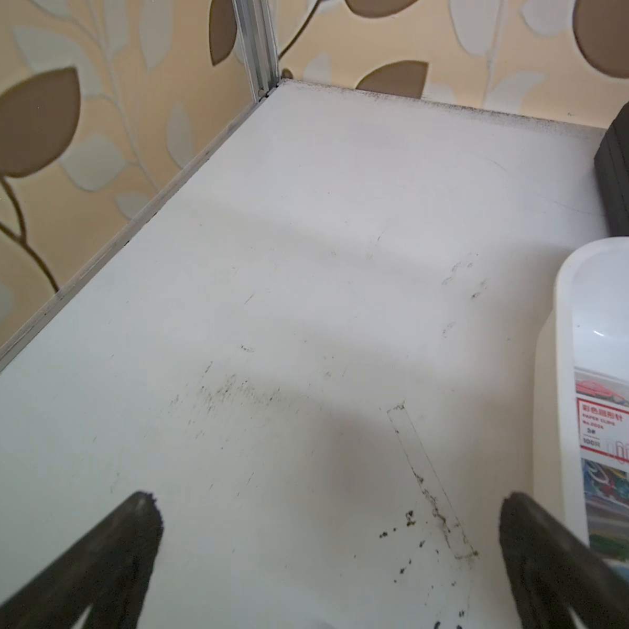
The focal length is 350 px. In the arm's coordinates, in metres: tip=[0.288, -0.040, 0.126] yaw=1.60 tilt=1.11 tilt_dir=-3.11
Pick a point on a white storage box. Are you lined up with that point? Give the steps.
White storage box: pixel (552, 380)
Where the gripper would land if lowered straight down: (332, 552)
Gap right in the image: about 0.107 m
Gap up in the image: about 0.060 m
Image right, in the arm's axes = (cos(yaw), sin(yaw)) = (cos(1.60), sin(1.60)) = (-0.029, 1.000)
Image up, in the arm's axes = (-sin(yaw), cos(yaw)) = (-1.000, -0.029)
Move = gap right * image right + gap up * image up = 0.107 * (-0.029, 1.000) + 0.060 * (-1.000, -0.029) = (-0.063, 0.105) m
Target = tip + move = (0.288, -0.040) + (-0.063, 0.105) = (0.225, 0.065) m
Length of the move = sqrt((-0.063)^2 + 0.105^2) = 0.122 m
Lined up (within 0.02 m)? 0.122 >= 0.02, so no
